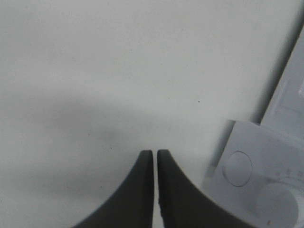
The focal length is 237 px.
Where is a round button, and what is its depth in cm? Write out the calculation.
Pixel: (240, 166)
Opposite edges: (229, 181), (248, 157)
Span in pixels = √((248 - 229)² + (181 - 157)²) = 31 px
True span ≈ 3.1 cm
Distance = focal length · true span / span in pixels = 237 · 3.1 / 31 = 23.7 cm
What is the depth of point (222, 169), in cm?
25.0
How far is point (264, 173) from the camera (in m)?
0.209
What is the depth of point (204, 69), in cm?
24.6
